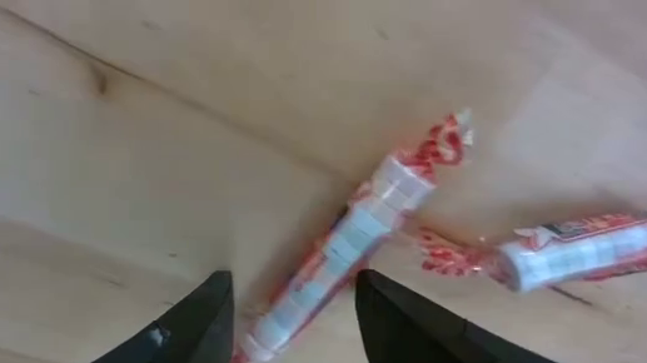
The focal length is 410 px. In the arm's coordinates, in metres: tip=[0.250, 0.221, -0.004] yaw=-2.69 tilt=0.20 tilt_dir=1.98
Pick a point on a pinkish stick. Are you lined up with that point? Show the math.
Pinkish stick: pixel (351, 255)
Where the gripper would land: (304, 291)
Offset right in the picture: about 0.009 m
Offset up in the picture: about 0.017 m
Picture right, in the arm's axes = (cos(yaw), sin(yaw)) = (cos(-2.69), sin(-2.69)) = (-0.900, -0.436)
Picture up, in the arm's axes = (-sin(yaw), cos(yaw)) = (0.436, -0.900)
Move = offset right * picture right + offset up * picture up = 0.009 * (-0.900, -0.436) + 0.017 * (0.436, -0.900) = (-0.001, -0.019) m
Target = tip + move = (0.250, 0.221) + (-0.001, -0.019) = (0.249, 0.202) m
Distance to move = sqrt((-0.001)^2 + (-0.019)^2) = 0.019 m
Lined up (within 0.02 m)? 0.019 < 0.02, so yes
